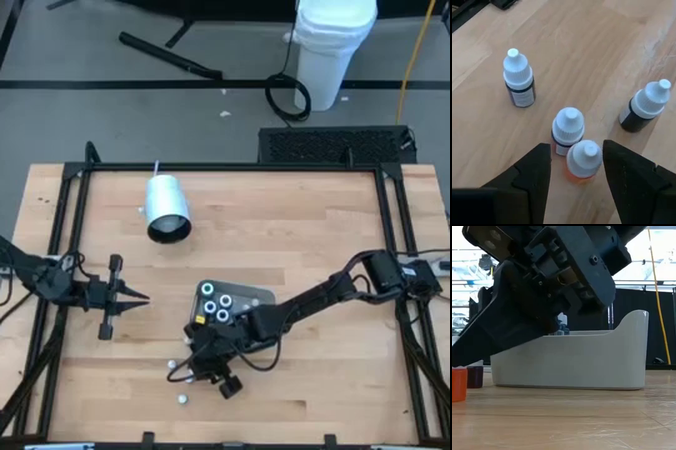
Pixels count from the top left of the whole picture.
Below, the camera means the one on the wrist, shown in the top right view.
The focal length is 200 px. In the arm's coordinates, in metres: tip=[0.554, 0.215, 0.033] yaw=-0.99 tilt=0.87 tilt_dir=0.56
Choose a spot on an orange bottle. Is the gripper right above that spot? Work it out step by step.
Orange bottle: pixel (583, 160)
Spot straight below the gripper: (577, 146)
Offset right in the image ≈ 0.001 m
Offset up in the image ≈ -0.011 m
Image right, in the arm's axes = (cos(yaw), sin(yaw)) = (cos(-0.99), sin(-0.99)) = (0.549, -0.836)
Image up, in the arm's axes = (-sin(yaw), cos(yaw)) = (0.836, 0.549)
Move = offset right × image right + offset up × image up = 0.001 × (0.549, -0.836) + (-0.011) × (0.836, 0.549) = (-0.009, -0.007) m
Target = tip + move = (0.554, 0.215) + (-0.009, -0.007) = (0.545, 0.208) m
Distance to move = √((-0.009)² + (-0.007)²) = 0.011 m
Lined up (within 0.02 m)? 0.011 < 0.02, so yes
